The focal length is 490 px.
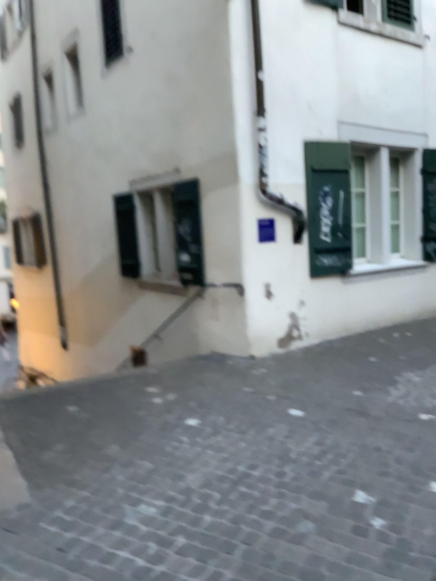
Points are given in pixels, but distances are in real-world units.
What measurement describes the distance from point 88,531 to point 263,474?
40.6 inches

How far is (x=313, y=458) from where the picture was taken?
306 centimetres

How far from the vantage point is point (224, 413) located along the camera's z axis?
12.8 ft

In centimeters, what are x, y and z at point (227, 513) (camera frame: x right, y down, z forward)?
(5, 116, 248)

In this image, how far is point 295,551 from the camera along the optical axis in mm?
2166

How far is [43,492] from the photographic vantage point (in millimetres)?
2793

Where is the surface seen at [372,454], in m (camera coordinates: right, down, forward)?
(0.99, 1.09, 3.12)

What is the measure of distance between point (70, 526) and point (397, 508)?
166 centimetres

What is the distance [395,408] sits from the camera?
12.8ft

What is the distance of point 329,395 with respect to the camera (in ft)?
13.9

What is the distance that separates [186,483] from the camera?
110 inches

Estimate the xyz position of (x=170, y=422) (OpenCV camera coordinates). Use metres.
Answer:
(-0.36, 1.07, 3.77)

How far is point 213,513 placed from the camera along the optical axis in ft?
8.16

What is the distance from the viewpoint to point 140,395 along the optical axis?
4.53 metres
